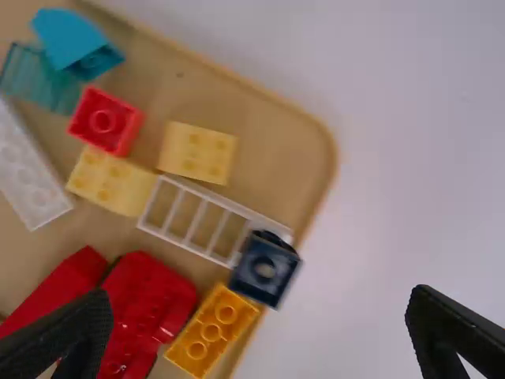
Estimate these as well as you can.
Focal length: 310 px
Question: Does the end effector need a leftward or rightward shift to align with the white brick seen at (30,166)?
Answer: left

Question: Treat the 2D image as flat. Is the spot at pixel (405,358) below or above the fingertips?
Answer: below

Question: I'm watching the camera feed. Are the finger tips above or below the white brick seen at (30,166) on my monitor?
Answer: below

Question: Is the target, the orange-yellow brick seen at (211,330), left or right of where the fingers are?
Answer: left

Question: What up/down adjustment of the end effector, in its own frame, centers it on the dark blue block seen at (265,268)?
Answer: down 0.044 m

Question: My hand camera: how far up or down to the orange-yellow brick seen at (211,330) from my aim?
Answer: down 0.102 m

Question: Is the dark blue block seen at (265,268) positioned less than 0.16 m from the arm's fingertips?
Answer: yes

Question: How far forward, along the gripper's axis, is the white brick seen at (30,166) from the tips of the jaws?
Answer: about 0.115 m

